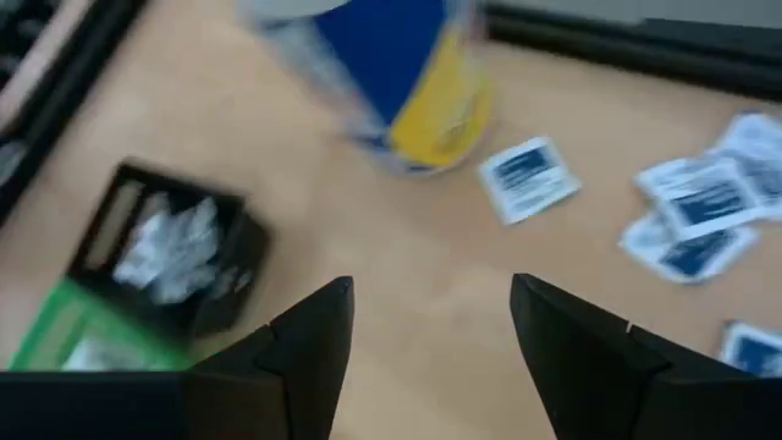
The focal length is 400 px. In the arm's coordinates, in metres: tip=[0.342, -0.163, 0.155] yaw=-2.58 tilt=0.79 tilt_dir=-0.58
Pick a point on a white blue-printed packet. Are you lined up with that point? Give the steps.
White blue-printed packet: pixel (528, 179)
Going straight down, the gripper lands at: (507, 330)
Error right in the picture ≈ 0.023 m
Error up in the picture ≈ 0.095 m
Picture right, in the arm's axes = (cos(yaw), sin(yaw)) = (cos(-2.58), sin(-2.58)) = (-0.846, -0.533)
Picture up, in the arm's axes = (-sin(yaw), cos(yaw)) = (0.533, -0.846)
Move = error right * picture right + error up * picture up = 0.023 * (-0.846, -0.533) + 0.095 * (0.533, -0.846) = (0.031, -0.093) m
Goal = tip + move = (0.342, -0.163) + (0.031, -0.093) = (0.373, -0.256) m
Distance to move = sqrt(0.031^2 + (-0.093)^2) = 0.098 m
Lined up (within 0.02 m)? 0.098 >= 0.02, so no
